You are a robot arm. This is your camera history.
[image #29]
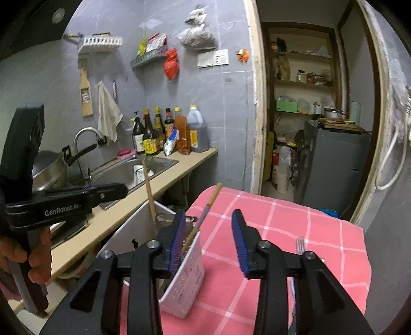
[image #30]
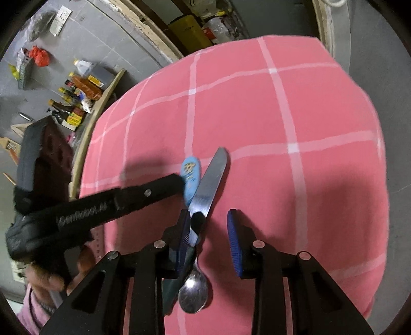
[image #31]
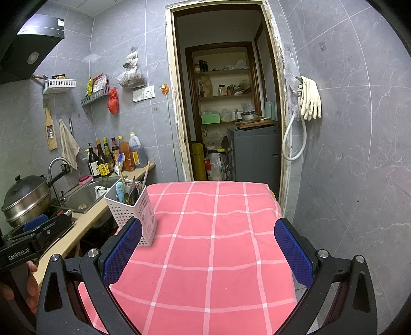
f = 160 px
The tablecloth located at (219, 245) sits 36.5 cm from the camera.
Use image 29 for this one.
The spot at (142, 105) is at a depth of 95.8 cm.
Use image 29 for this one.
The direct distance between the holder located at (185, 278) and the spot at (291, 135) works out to 200.9 cm.
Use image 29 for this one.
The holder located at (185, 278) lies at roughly 16.0 cm from the camera.
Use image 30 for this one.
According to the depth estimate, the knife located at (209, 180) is 12.6 cm from the camera.
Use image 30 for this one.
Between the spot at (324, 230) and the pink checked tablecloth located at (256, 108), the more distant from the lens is the pink checked tablecloth located at (256, 108).
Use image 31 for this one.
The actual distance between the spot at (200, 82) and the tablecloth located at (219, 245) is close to 218.0 cm.
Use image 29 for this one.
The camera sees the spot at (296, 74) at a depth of 140.4 cm.
